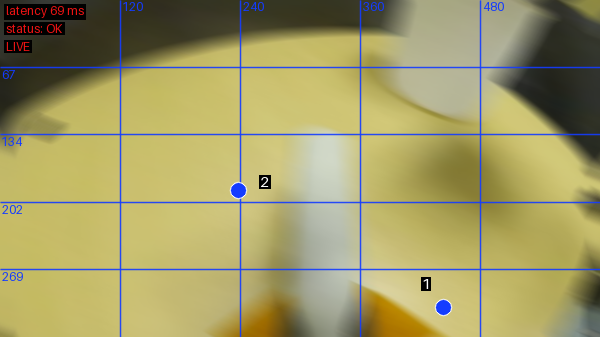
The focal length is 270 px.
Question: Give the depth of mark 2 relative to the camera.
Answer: Roughly 21.2 centimeters.

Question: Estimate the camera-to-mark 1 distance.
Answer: Approximately 15.1 centimeters.

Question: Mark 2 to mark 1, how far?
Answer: About 19.7 centimeters, straight-line.

